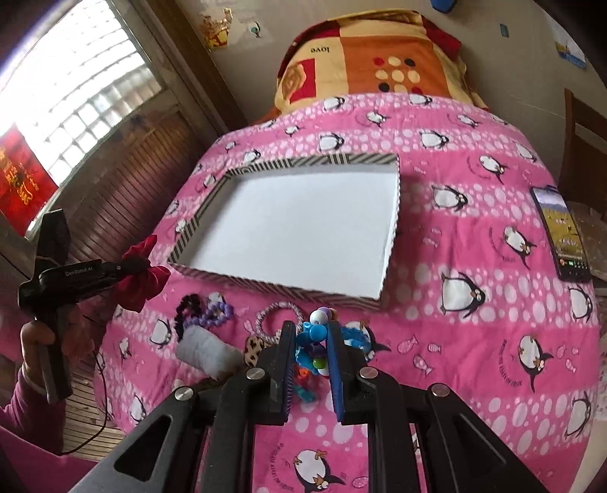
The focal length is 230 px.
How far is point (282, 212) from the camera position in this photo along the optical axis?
0.351 metres

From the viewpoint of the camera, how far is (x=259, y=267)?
309mm

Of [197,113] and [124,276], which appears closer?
[124,276]

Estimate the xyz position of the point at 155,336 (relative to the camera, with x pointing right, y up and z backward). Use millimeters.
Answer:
(-242, -108, -310)

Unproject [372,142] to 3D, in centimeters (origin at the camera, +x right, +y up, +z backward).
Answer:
(12.0, 22.8, -36.4)

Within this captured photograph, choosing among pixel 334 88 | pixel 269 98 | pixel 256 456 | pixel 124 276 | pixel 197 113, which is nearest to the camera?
pixel 256 456

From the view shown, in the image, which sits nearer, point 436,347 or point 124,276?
point 436,347

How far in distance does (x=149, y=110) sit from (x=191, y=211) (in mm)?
433

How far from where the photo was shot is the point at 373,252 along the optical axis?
26.3cm

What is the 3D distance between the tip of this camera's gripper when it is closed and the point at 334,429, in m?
0.124

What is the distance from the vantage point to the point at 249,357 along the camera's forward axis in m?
0.229

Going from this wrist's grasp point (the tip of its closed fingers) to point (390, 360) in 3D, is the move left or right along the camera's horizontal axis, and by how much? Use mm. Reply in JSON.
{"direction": "right", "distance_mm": 78}

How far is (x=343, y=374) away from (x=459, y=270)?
8.24 inches

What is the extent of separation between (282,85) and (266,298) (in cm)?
62.8

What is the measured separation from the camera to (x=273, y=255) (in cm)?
31.1

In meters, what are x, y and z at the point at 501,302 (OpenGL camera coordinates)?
(0.206, -0.034, -0.180)

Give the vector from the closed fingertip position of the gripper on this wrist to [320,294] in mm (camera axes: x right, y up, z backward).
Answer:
(13, 12, -95)

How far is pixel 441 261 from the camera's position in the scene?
0.748 ft

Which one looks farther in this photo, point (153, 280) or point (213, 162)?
point (213, 162)

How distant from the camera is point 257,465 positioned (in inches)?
6.82

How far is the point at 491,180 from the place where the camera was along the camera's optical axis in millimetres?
247

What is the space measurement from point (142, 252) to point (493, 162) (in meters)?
0.532

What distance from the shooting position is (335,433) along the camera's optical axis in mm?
175

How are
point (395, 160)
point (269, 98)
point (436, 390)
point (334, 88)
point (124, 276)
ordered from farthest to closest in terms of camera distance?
point (269, 98) > point (334, 88) > point (395, 160) > point (124, 276) > point (436, 390)

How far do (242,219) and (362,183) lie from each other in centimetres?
20.3

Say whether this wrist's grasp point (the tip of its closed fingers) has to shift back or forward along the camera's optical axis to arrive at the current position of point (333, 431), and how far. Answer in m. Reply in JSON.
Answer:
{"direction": "forward", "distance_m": 0.048}

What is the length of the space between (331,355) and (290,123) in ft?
1.821
